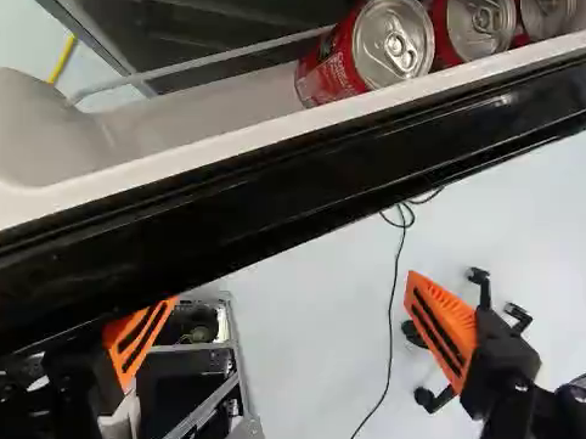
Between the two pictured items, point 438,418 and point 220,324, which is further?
point 438,418

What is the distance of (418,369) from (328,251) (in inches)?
29.49

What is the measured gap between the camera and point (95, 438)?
0.088 metres

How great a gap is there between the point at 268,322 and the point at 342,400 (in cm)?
51.9

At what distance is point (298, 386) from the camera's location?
1123 mm

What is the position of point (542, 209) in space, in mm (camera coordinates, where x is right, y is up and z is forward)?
(1113, 44, 1295)

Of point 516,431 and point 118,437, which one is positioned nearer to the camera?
point 516,431

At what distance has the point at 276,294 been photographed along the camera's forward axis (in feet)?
3.296

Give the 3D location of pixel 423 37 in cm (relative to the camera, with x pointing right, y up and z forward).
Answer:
(8.4, 11.7, 18.5)

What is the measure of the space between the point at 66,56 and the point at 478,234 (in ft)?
4.892

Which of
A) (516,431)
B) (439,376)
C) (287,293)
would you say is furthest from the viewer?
(439,376)

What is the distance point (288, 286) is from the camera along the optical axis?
101.2 cm

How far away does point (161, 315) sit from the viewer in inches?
6.46

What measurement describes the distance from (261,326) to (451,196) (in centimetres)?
86.7

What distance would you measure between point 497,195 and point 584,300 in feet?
3.106

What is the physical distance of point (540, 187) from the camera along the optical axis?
1.261 m

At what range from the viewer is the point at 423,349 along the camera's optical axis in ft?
4.196

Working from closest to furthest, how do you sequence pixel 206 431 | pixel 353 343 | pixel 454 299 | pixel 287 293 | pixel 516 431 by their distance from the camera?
1. pixel 516 431
2. pixel 454 299
3. pixel 206 431
4. pixel 287 293
5. pixel 353 343

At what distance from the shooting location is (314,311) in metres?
1.070

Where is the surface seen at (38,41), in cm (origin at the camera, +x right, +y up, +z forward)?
(-58.8, 41.0, 64.1)

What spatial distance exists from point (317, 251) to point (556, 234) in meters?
1.191

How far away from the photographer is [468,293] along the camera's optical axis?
50.67 inches

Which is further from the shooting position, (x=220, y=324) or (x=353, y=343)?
(x=353, y=343)
